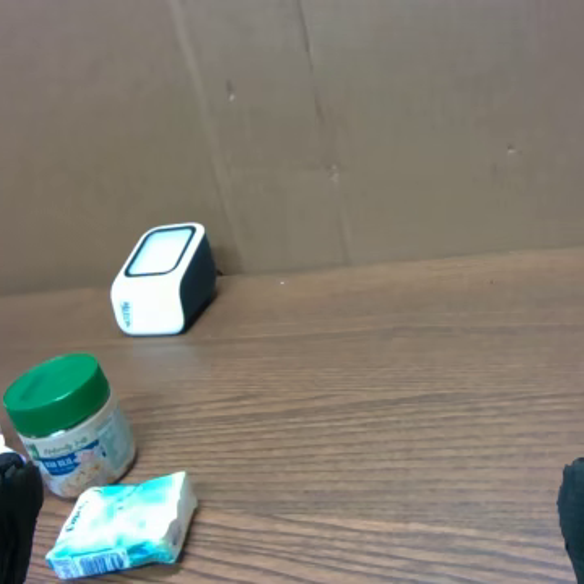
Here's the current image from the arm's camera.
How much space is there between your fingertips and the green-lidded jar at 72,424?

30.4 cm

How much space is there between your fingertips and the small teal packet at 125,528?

25.4 cm

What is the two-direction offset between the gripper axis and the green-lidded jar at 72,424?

left 16.0 cm; down 15.5 cm

